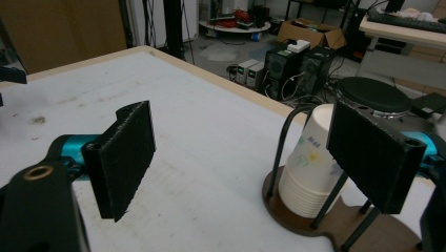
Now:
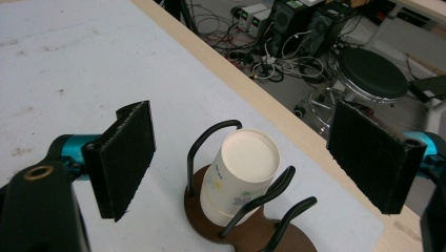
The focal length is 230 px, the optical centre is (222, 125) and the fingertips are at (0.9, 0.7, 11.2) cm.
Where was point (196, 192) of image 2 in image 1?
[274, 192]
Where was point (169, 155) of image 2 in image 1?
[235, 167]
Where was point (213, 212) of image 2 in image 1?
[302, 200]
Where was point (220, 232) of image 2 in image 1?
[312, 223]
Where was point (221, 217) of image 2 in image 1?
[313, 202]
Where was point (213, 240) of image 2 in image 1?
[305, 234]
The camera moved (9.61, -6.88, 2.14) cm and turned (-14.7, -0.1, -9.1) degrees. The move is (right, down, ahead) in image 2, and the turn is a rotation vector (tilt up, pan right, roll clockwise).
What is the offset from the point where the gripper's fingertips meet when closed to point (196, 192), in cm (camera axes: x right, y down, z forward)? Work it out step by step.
In image 1: (274, 192)
Lens distortion: small
With the camera's turn undone = (274, 192) rotated by (14.7, 0.1, 9.1) degrees = (266, 138)
Parallax in x = 266 - 196 = 70 px
Pixels from centre = 266 - 222 = 44 px
Depth = (focal length × move right - pixels from centre × move ahead) / parallax = (230 × 9.61 - 44 × 2.14) / 70 = (2210.3 - 94.16) / 70 = 2116.14 / 70 = 30.2 cm
Right of the camera = (x - centre x) × depth / focal length = (196 - 222) × 30.2 / 230 = -3.4 cm
Down from the camera = (y - centre y) × depth / focal length = (192 - 125) × 30.2 / 230 = 8.8 cm
From the fingertips = (right, down, depth) - fingertips = (-3.4, 8.8, 30.2) - (0.9, 0.7, 11.2) = (-4.3, 8.1, 19.0) cm
Between the fingers? no
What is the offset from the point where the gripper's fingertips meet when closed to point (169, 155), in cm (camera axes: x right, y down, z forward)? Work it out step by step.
In image 1: (235, 167)
Lens distortion: small
With the camera's turn undone = (235, 167) rotated by (14.7, 0.1, 9.1) degrees = (233, 109)
Parallax in x = 233 - 169 = 64 px
Pixels from centre = 233 - 222 = 11 px
Depth = (focal length × move right - pixels from centre × move ahead) / parallax = (230 × 9.61 - 11 × 2.14) / 64 = (2210.3 - 23.54) / 64 = 2186.76 / 64 = 34.2 cm
Right of the camera = (x - centre x) × depth / focal length = (169 - 222) × 34.2 / 230 = -7.9 cm
Down from the camera = (y - centre y) × depth / focal length = (155 - 125) × 34.2 / 230 = 4.5 cm
From the fingertips = (right, down, depth) - fingertips = (-7.9, 4.5, 34.2) - (0.9, 0.7, 11.2) = (-8.8, 3.8, 23.0) cm
Between the fingers? no
